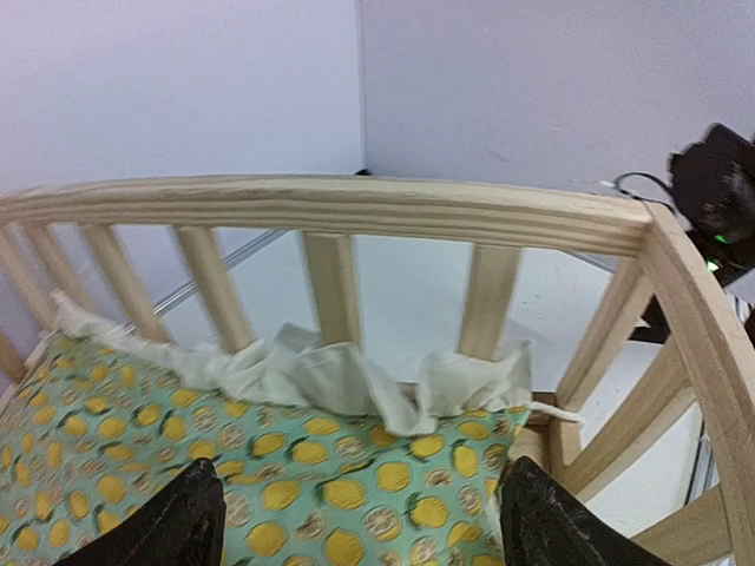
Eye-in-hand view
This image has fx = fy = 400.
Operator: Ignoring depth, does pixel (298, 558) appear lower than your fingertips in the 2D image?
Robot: Yes.
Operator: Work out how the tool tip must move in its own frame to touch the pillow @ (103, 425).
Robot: In the end effector's own frame, reaching the pillow @ (103, 425) takes a move of 19.1 cm left, 11.2 cm down and 10.6 cm forward.
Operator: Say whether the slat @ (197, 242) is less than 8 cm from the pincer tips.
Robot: No.
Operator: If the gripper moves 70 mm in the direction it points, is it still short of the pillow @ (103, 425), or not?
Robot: Yes.
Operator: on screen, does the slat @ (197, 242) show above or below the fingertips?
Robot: In the picture, the slat @ (197, 242) is above the fingertips.
